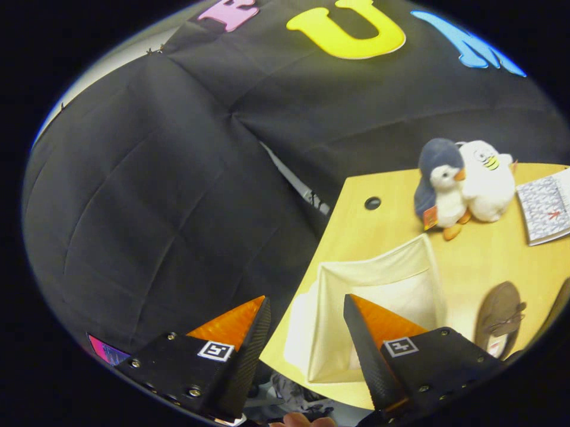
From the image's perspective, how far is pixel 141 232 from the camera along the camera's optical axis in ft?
1.821

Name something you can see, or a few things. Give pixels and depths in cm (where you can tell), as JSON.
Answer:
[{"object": "brown shoe", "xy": [499, 314]}, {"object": "cream storage box", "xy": [376, 285], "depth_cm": 36.4}, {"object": "printed booklet", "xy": [551, 204]}]

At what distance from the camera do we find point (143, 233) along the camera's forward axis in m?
0.561

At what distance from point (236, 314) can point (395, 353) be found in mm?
98

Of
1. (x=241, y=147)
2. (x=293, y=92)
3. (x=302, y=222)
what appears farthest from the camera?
(x=302, y=222)

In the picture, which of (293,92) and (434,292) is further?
(293,92)

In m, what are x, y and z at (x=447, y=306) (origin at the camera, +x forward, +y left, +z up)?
(0.231, -0.307, -0.204)

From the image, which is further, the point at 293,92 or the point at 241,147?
the point at 241,147

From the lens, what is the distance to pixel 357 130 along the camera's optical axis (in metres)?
0.594

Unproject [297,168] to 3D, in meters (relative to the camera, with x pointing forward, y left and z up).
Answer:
(0.903, -0.055, 0.245)

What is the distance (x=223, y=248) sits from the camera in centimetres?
76.3

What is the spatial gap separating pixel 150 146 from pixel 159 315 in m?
0.737

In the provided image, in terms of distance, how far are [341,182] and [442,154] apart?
0.603 m

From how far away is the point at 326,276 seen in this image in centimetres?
31.6

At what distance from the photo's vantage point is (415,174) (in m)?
0.515

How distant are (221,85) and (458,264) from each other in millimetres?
1074

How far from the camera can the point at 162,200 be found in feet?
2.019

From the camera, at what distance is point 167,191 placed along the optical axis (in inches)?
24.62
